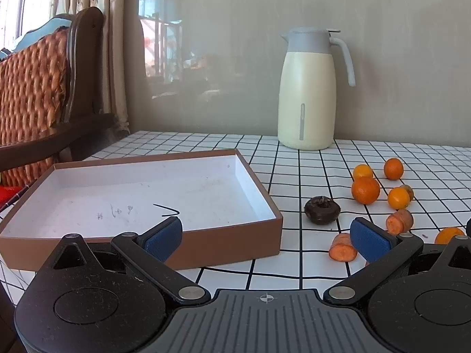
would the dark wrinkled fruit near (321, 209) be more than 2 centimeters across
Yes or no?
yes
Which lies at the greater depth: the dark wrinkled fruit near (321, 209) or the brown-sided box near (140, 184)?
the brown-sided box
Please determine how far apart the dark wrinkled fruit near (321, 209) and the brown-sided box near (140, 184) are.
around 27.7 centimeters
